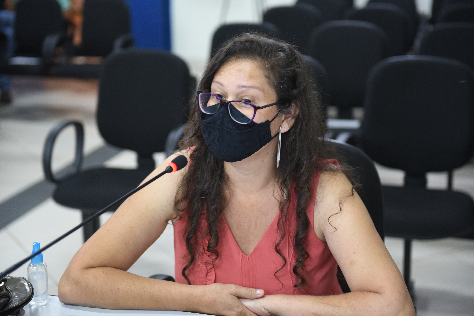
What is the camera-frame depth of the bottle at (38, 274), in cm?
156.5
